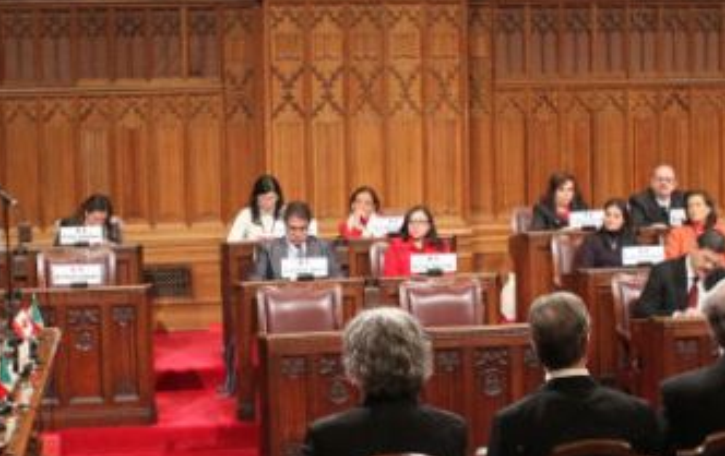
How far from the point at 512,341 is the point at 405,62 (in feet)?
16.1

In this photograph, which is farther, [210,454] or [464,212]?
[464,212]

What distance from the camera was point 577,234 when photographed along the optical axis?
949cm

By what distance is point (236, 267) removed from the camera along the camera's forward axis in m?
9.16

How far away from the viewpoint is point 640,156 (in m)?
12.5

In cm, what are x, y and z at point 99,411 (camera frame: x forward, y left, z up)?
(773, 154, -107)

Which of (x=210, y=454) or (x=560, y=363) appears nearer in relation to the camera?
(x=560, y=363)

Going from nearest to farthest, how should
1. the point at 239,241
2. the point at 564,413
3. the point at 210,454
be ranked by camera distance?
1. the point at 564,413
2. the point at 210,454
3. the point at 239,241

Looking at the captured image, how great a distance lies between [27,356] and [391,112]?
5.77m

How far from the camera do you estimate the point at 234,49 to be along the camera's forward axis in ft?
37.9

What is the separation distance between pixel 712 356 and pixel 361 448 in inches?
155

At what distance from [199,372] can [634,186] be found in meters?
5.06

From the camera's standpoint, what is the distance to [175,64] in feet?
37.8

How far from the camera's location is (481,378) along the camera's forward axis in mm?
6957

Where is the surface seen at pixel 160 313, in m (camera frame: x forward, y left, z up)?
(11.16, 1.70, -0.72)

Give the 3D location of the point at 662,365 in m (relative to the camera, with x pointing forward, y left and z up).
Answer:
(7.27, -1.59, -0.73)

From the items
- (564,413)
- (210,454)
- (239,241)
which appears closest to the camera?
(564,413)

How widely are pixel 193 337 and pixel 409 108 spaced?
8.81 feet

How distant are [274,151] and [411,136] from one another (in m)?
1.18

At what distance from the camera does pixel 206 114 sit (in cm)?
1160

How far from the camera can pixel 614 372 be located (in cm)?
833

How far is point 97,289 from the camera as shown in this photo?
25.7ft

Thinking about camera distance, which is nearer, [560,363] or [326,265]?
[560,363]
